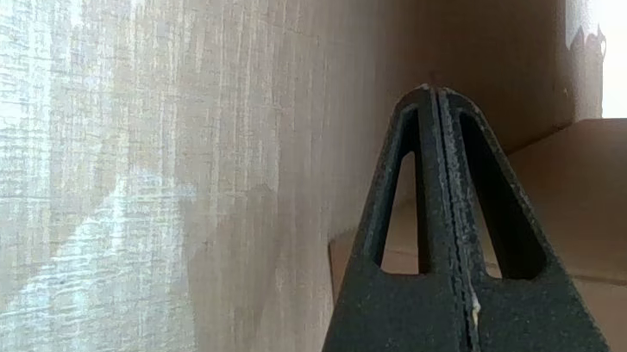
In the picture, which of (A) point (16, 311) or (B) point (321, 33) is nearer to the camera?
(A) point (16, 311)

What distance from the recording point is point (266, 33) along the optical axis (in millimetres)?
199

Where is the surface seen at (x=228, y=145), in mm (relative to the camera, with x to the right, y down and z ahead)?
(-27, -10, 186)

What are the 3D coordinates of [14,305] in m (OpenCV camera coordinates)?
(-0.067, 0.029, 0.139)

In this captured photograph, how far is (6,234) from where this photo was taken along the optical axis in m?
0.137

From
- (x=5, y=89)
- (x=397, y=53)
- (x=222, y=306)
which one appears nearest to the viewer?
(x=5, y=89)

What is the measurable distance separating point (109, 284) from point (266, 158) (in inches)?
2.62

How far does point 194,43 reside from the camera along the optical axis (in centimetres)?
17.5

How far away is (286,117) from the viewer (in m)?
0.208

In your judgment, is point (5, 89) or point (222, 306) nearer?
point (5, 89)

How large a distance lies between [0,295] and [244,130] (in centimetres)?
8.4

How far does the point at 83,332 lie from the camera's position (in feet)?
0.499

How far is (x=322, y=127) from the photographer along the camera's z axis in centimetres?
22.3

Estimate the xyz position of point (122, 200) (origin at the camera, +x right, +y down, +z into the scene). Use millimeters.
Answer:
(-50, 6, 159)

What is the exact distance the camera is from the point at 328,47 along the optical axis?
8.84 inches

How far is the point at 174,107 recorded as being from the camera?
0.557 ft

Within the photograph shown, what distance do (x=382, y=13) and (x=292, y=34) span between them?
0.062 metres

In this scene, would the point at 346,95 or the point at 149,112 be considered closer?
the point at 149,112

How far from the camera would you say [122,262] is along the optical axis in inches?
6.30

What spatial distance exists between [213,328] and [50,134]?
79mm

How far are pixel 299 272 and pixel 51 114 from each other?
0.349 ft

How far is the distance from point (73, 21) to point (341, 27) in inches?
4.48

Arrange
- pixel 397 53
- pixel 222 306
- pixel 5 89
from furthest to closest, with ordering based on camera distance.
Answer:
pixel 397 53
pixel 222 306
pixel 5 89
